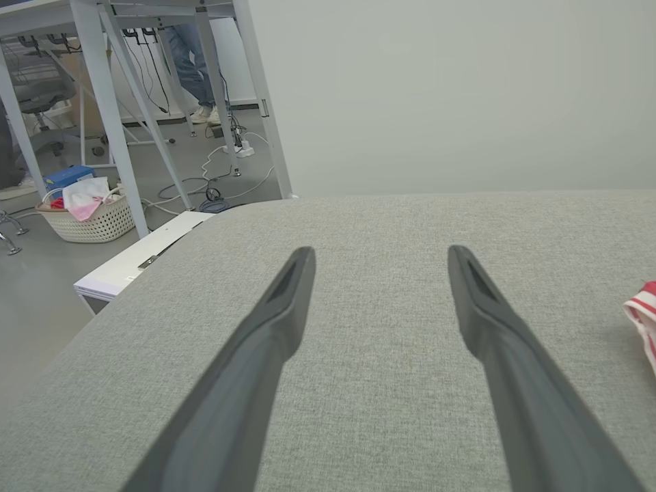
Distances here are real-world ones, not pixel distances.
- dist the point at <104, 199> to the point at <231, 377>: 56 in.
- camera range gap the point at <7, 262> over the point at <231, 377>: 52 in.
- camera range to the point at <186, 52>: 88 in.
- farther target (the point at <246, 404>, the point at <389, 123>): The point at <389, 123>.
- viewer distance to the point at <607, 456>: 2 in.
